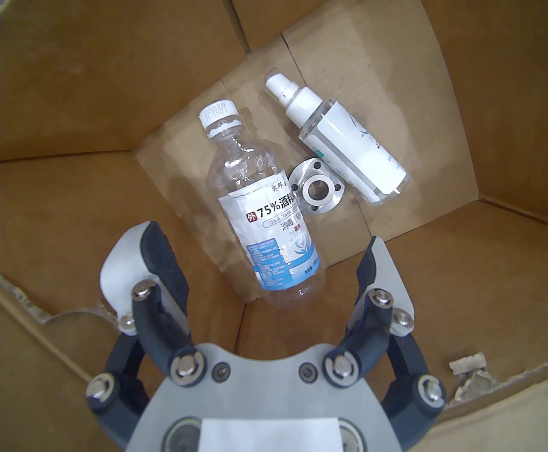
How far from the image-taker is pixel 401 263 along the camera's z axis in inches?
7.39

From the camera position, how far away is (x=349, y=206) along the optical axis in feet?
0.70

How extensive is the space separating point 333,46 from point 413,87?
7.9cm

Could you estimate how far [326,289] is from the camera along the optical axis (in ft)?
0.69

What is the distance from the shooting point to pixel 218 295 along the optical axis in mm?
228

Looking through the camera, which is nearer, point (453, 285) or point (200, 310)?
point (453, 285)

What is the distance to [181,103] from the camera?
17.5cm

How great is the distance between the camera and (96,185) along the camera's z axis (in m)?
0.16

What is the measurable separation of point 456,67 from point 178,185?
0.900 ft

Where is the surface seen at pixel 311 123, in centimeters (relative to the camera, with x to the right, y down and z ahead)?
(3.5, -8.1, 15.8)

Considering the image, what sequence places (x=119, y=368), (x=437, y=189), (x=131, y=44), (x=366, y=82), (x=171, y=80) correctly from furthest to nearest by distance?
(x=437, y=189) > (x=366, y=82) > (x=171, y=80) > (x=131, y=44) > (x=119, y=368)

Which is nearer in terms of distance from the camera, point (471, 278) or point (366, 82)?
point (471, 278)

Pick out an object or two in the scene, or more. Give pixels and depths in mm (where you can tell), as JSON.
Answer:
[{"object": "white spray bottle", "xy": [343, 146], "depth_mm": 157}, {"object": "clear bottle", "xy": [261, 201]}, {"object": "metal flange ring", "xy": [317, 190]}]

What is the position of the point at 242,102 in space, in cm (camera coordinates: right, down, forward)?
(-2.2, -11.5, 18.5)

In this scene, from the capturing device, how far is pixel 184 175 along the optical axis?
0.700 feet

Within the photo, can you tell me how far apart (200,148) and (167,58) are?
9.2cm

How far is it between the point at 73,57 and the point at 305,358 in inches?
5.66

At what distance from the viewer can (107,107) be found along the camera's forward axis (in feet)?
0.40
